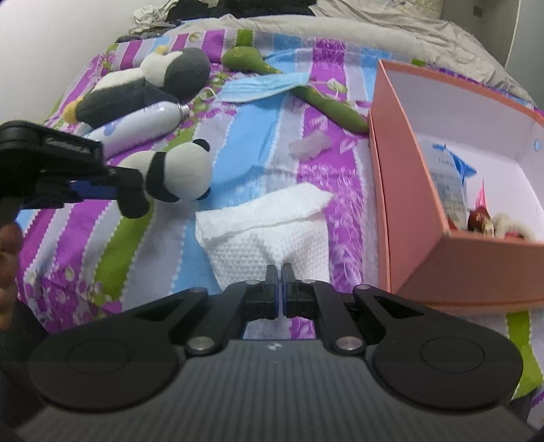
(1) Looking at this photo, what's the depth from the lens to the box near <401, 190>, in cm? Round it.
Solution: Maybe 19 centimetres.
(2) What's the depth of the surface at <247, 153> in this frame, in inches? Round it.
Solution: It's about 14 inches away.
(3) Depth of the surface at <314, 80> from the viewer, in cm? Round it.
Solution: Close to 48 centimetres.
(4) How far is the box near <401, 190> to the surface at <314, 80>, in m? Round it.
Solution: About 0.39 metres, straight-line.
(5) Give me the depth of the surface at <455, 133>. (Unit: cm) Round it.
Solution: It's roughly 34 centimetres from the lens.
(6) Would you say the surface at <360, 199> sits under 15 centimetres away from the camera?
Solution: no
